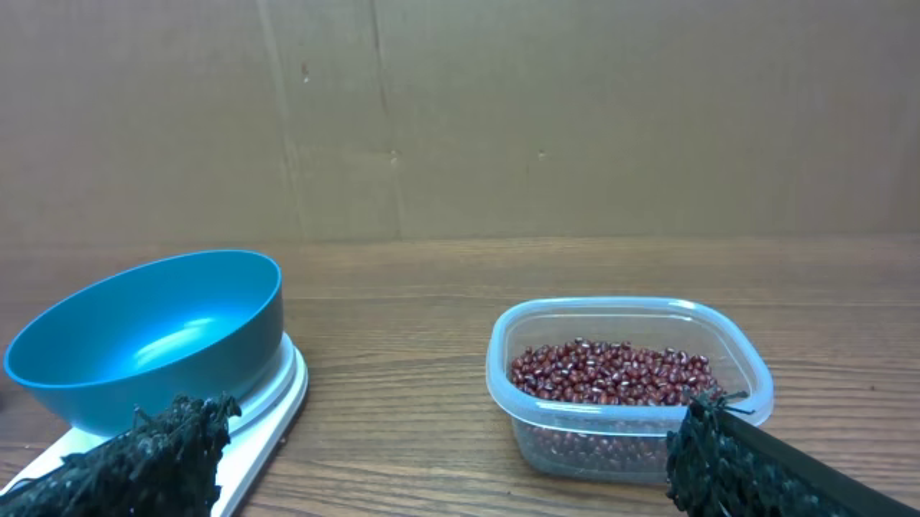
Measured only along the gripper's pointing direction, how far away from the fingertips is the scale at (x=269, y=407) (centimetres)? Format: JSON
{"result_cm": 18.1}

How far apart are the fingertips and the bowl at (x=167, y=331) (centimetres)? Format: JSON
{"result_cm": 37.9}

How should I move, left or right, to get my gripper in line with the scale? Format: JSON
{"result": "left"}

